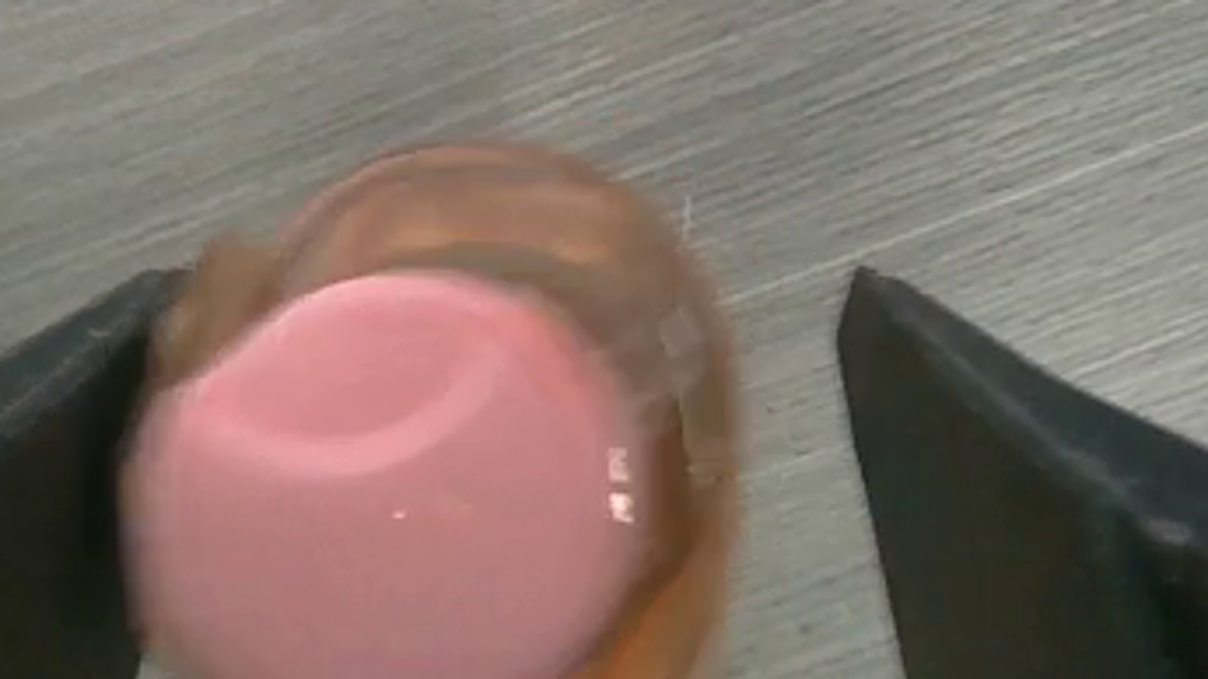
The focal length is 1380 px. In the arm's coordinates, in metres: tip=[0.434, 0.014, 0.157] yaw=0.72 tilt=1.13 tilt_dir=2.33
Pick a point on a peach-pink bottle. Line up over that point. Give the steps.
Peach-pink bottle: at (428, 484)
Spot straight below the gripper: (578, 395)
Offset right in the image ≈ -0.002 m
Offset up in the image ≈ -0.019 m
Image right, in the arm's axes = (cos(yaw), sin(yaw)) = (cos(0.72), sin(0.72)) = (0.752, 0.659)
Image up, in the arm's axes = (-sin(yaw), cos(yaw)) = (-0.659, 0.752)
Move = offset right × image right + offset up × image up = -0.002 × (0.752, 0.659) + (-0.019) × (-0.659, 0.752) = (0.011, -0.016) m
Goal = tip + move = (0.434, 0.014) + (0.011, -0.016) = (0.445, -0.002) m
Length of the move = √(0.011² + (-0.016)²) = 0.019 m
Lined up to begin with (within 0.02 m)? 0.019 < 0.02, so yes
